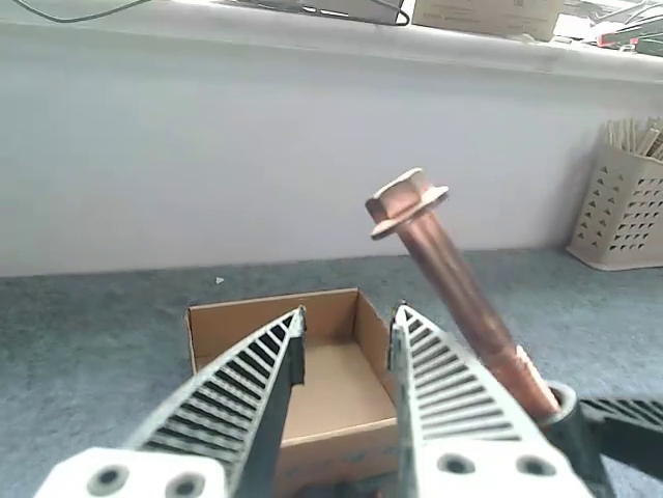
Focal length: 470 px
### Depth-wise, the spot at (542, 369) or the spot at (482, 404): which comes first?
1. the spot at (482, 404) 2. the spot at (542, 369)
1

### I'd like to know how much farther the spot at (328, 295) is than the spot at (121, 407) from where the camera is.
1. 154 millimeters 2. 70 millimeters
2

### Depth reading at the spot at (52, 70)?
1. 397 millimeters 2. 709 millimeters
1

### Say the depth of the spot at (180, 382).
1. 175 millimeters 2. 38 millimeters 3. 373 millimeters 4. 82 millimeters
3

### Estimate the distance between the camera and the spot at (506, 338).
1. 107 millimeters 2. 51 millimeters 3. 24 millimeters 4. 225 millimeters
1

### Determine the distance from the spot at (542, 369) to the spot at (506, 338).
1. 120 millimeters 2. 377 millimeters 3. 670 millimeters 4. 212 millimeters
2

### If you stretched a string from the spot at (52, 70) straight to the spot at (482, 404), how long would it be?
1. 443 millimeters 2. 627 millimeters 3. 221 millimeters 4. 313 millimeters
1

